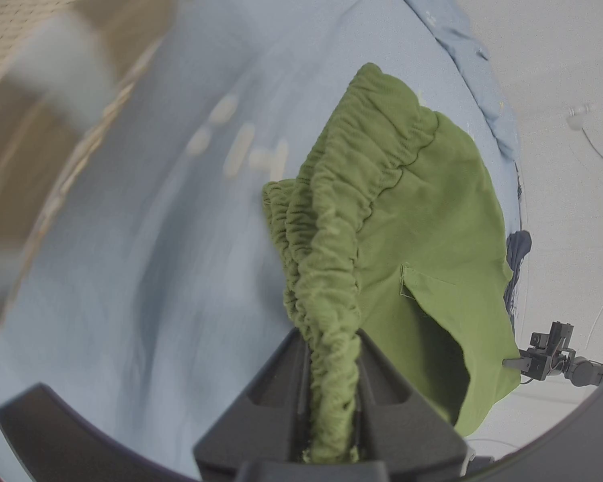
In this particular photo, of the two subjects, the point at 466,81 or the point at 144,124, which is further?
the point at 466,81

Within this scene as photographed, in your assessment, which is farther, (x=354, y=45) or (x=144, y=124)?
(x=354, y=45)

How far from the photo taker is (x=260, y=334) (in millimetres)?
96

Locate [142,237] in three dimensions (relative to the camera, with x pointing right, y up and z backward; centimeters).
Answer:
(-6.1, 0.0, -7.0)

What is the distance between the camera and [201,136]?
0.08 metres

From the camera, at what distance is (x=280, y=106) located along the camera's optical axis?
99mm

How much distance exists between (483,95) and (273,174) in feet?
2.23

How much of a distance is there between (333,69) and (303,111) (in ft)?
0.18

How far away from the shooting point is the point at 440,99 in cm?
22.0

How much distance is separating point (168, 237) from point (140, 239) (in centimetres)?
1.1

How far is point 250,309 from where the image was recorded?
94 millimetres

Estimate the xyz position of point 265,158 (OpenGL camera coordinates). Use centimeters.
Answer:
(-1.8, 3.9, -9.5)

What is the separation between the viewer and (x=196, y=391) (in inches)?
3.15

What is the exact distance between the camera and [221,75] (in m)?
0.08

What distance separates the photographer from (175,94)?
0.232 ft

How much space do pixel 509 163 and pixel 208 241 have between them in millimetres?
1062

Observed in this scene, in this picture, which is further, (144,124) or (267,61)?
(267,61)

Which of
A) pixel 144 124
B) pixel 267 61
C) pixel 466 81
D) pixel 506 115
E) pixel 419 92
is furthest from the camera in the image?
pixel 506 115

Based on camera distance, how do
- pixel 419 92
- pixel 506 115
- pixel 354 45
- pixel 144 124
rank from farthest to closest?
pixel 506 115 → pixel 419 92 → pixel 354 45 → pixel 144 124

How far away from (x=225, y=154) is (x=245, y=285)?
0.192ft

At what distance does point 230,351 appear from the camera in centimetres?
8.9

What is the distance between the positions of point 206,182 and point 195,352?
0.236 ft

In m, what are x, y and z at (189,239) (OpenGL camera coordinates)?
(-0.045, 0.000, -0.080)
